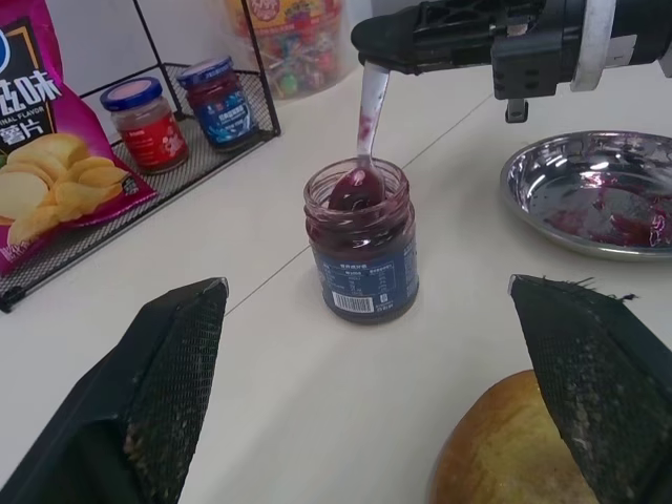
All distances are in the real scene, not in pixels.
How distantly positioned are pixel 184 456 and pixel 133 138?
0.403 metres

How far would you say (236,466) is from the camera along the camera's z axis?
0.191 metres

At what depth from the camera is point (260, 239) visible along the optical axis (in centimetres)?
32.2

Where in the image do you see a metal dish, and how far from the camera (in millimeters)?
(516, 201), 271 millimeters

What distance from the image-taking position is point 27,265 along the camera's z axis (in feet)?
1.113

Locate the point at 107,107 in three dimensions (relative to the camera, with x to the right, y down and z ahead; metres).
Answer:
(-0.215, -0.138, 0.389)

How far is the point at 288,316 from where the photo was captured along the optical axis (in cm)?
25.7

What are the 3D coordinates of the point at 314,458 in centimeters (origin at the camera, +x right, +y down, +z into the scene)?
(-1.0, 9.3, 18.8)

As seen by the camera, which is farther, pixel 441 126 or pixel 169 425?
pixel 441 126

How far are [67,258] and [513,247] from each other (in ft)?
1.126

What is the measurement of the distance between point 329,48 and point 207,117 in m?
0.209

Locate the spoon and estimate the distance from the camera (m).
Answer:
(371, 116), 0.228 m

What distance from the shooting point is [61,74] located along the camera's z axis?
0.312 metres

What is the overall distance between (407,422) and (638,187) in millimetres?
228

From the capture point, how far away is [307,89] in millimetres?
539

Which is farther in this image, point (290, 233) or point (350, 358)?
point (290, 233)

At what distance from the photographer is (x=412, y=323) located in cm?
23.8

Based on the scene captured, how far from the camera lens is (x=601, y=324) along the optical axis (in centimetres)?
6.7

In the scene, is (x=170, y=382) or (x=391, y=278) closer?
(x=170, y=382)
